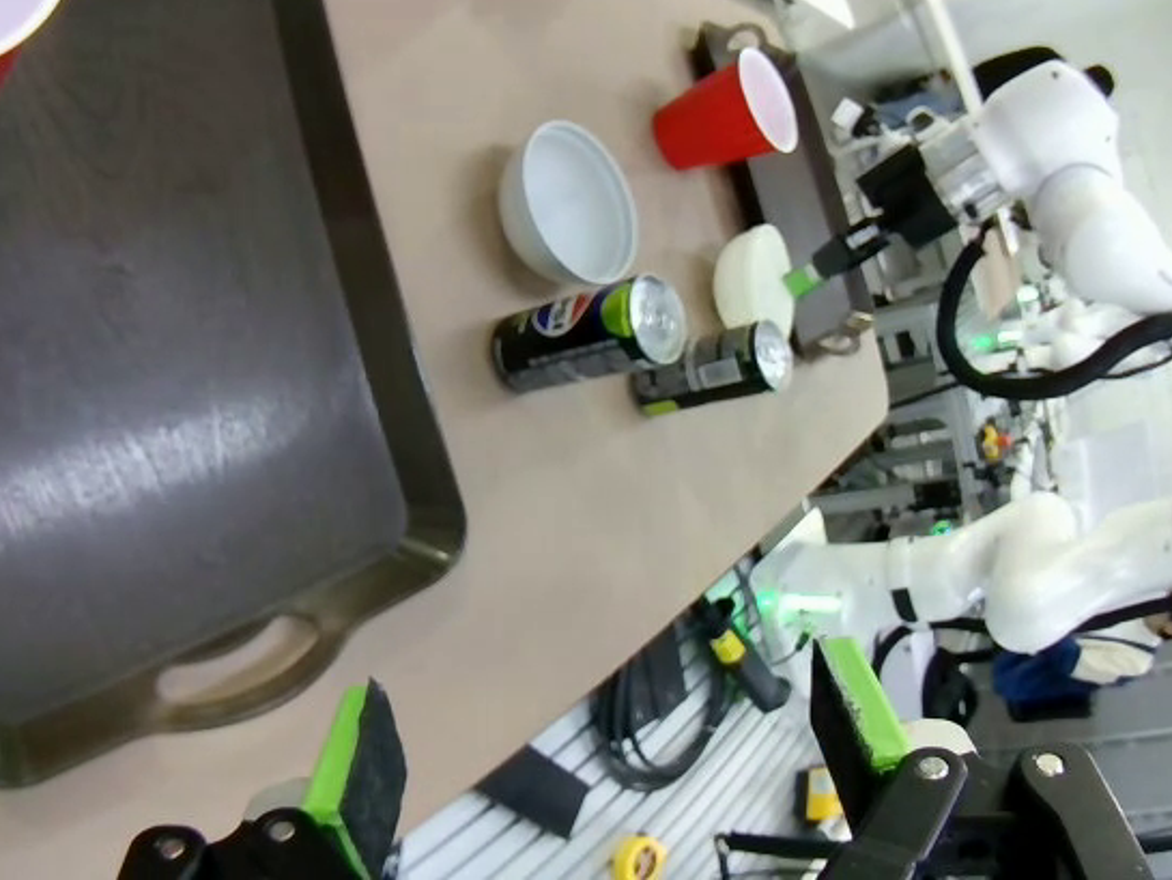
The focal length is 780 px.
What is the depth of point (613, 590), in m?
0.602
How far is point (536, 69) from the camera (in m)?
0.624
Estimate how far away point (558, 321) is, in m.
0.481
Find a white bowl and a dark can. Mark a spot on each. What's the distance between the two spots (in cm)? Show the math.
White bowl: pixel (568, 222), depth ≈ 56.9 cm
Dark can: pixel (626, 325), depth ≈ 43.7 cm
Difference across the image ≈ 9.1 cm
Depth difference = 56.9 - 43.7 = 13.2 cm
Distance = √(difference across the image² + depth difference²) = √(9.1² + 13.2²) = 16.0 cm
